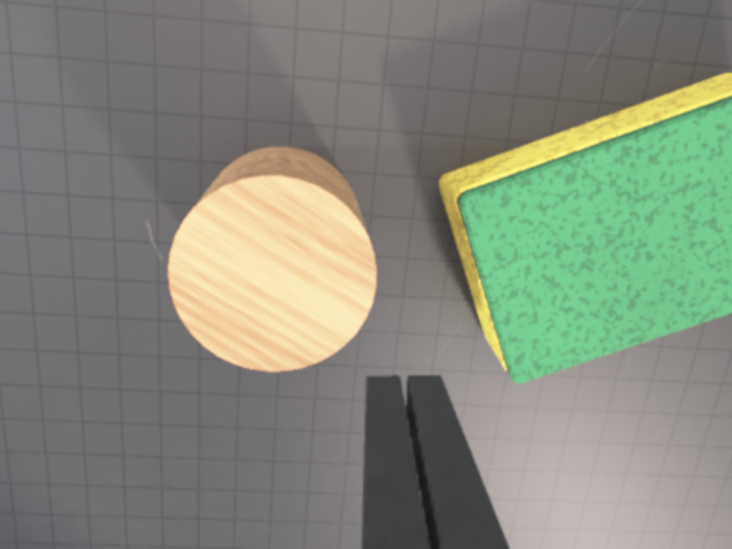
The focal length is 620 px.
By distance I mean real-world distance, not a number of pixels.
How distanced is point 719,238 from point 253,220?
141 millimetres

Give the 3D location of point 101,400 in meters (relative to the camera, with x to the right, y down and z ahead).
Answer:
(-0.100, 0.048, 0.233)

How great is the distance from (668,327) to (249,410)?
0.15m

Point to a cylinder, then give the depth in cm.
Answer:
(273, 263), 16.4 cm

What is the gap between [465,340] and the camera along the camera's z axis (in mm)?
238

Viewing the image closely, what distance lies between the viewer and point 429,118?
209 mm

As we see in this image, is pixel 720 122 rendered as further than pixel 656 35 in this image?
No

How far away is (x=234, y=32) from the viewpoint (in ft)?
0.64

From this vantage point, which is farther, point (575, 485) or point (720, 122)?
point (575, 485)

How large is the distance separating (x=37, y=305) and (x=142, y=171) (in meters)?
0.06

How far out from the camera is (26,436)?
0.23 meters

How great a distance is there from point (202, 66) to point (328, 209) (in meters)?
0.07

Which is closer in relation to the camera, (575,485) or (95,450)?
(95,450)

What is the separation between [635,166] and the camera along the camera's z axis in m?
0.18

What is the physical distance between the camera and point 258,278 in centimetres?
16.5

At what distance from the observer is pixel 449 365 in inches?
9.47

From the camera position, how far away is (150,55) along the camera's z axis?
0.640 ft

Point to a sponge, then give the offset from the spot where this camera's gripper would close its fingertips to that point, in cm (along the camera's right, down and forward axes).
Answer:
[641,221], offset (7.7, -4.2, 8.0)

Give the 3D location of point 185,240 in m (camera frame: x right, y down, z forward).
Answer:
(-0.047, -0.009, 0.160)
